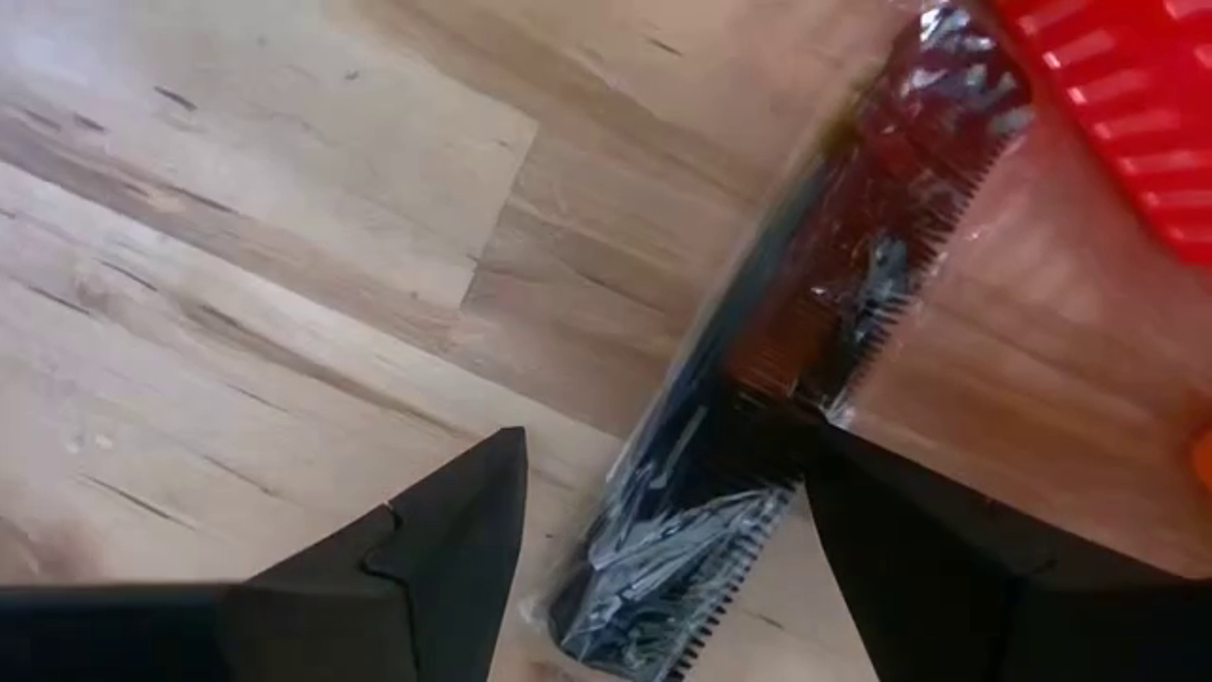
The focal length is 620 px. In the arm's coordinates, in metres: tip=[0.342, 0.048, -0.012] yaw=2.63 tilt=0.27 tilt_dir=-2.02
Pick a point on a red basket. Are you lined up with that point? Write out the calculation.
Red basket: at (1122, 50)
Spot straight below the gripper: (677, 447)
Gap right in the image ≈ 0.061 m
Gap up in the image ≈ 0.062 m
Image right, in the arm's axes = (cos(yaw), sin(yaw)) = (cos(2.63), sin(2.63)) = (-0.872, 0.490)
Image up, in the arm's axes = (-sin(yaw), cos(yaw)) = (-0.490, -0.872)
Move = gap right * image right + gap up * image up = 0.061 * (-0.872, 0.490) + 0.062 * (-0.490, -0.872) = (-0.084, -0.024) m
Goal = tip + move = (0.342, 0.048) + (-0.084, -0.024) = (0.258, 0.024) m
Distance to move = sqrt((-0.084)^2 + (-0.024)^2) = 0.087 m
Lined up (within 0.02 m)? 0.087 >= 0.02, so no
